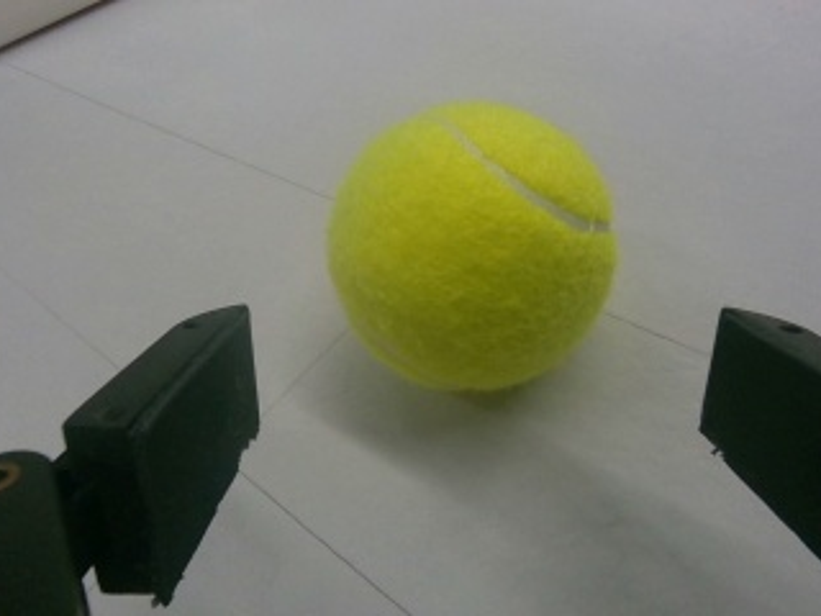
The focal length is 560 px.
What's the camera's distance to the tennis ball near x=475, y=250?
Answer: 10.4 cm
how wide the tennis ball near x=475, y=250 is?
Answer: 6.0 cm
